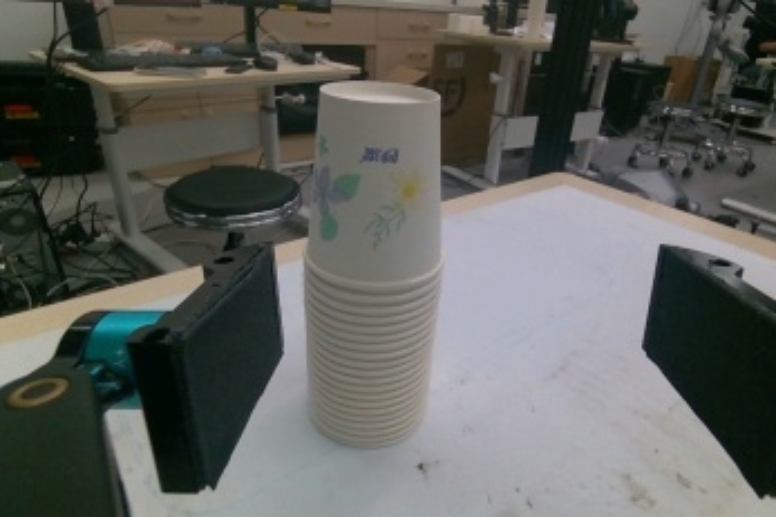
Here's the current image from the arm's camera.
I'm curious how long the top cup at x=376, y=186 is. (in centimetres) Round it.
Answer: 9cm
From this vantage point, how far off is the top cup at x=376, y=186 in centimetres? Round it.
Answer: 20cm
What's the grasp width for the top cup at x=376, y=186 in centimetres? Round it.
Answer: 6cm
